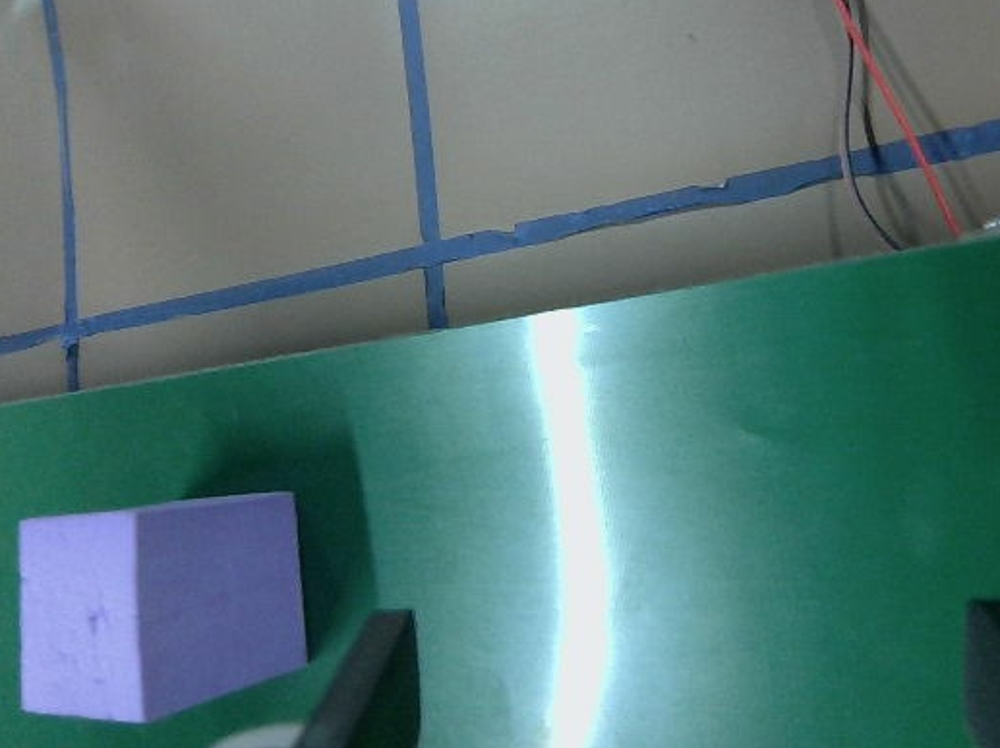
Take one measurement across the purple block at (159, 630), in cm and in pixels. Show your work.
Physical size ≈ 6.1 cm
Opposite edges: (150, 506), (166, 714)
Size in the image = √((166 - 150)² + (714 - 506)²) = 209 px
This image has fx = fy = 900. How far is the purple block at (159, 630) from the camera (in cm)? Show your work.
Depth = focal length · physical size / size in the image = 900 · 6.1 / 209 = 26.3 cm
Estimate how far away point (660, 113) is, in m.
0.33
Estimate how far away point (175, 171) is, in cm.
45.4
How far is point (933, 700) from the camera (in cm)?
21.7
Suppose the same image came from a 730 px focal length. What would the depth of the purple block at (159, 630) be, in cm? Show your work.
Depth = focal length · physical size / size in the image = 730 · 6.1 / 209 = 21.3 cm
